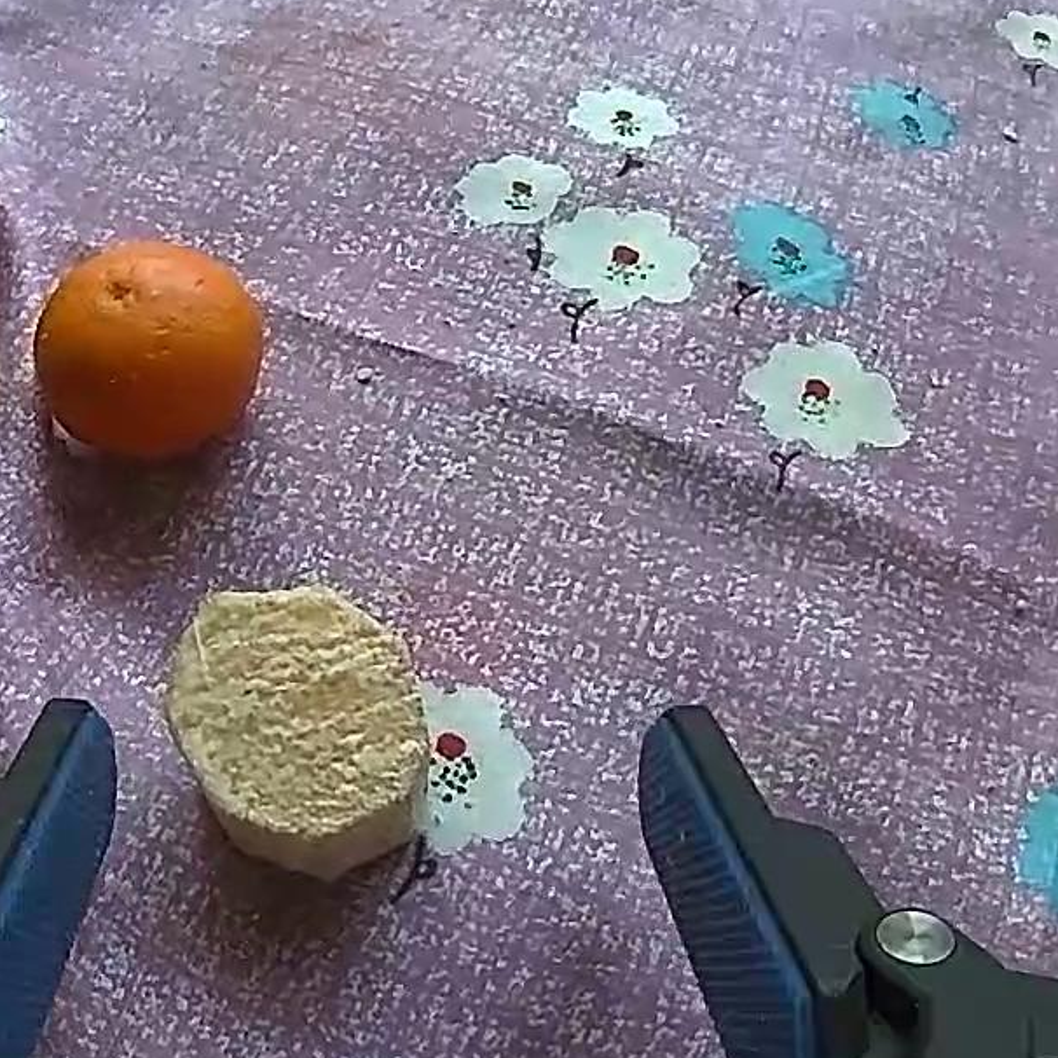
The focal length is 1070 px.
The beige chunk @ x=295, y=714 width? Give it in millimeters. Maybe 29 millimeters.
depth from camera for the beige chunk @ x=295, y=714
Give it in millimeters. Somewhere near 123 millimeters.
